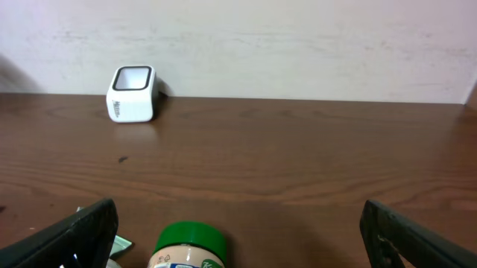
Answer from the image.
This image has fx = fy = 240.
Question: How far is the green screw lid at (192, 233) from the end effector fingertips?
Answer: 0.127 metres

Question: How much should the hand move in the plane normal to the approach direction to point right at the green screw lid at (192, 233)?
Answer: 0.037 metres to the left / 0.092 metres down

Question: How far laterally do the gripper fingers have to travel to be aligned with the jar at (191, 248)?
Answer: 0.037 metres to the left

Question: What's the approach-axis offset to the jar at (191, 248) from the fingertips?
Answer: 0.066 metres

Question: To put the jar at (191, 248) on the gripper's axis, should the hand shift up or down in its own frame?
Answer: down

